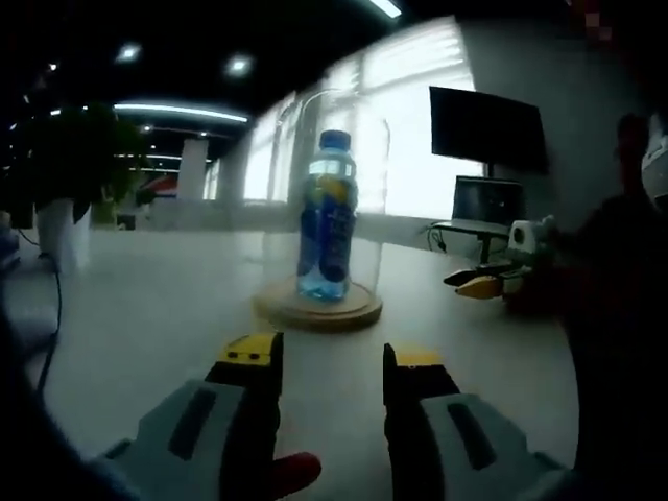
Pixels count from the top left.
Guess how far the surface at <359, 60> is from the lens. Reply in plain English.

Maybe 1817 mm.

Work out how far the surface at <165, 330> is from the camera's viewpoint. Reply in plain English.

Depth: 151 mm.

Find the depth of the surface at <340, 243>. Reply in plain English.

I'd estimate 256 mm.

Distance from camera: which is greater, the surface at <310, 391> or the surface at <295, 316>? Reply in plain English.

It would be the surface at <295, 316>.

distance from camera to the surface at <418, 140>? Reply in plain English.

Around 1438 mm.

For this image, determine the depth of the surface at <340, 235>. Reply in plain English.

Maybe 255 mm.

